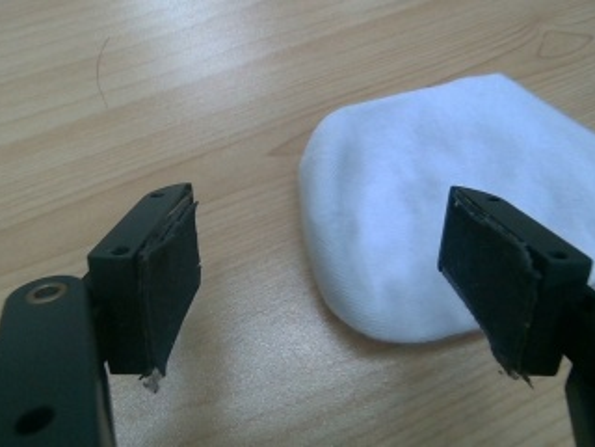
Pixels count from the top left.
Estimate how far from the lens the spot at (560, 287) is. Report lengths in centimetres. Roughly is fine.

about 7cm

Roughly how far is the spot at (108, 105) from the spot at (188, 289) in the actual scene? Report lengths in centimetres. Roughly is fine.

about 10cm

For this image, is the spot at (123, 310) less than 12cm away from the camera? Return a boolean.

true

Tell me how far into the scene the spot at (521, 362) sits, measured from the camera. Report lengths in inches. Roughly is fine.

about 3in

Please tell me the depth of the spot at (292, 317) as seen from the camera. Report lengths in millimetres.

about 115mm

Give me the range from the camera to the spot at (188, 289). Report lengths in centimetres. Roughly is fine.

about 9cm

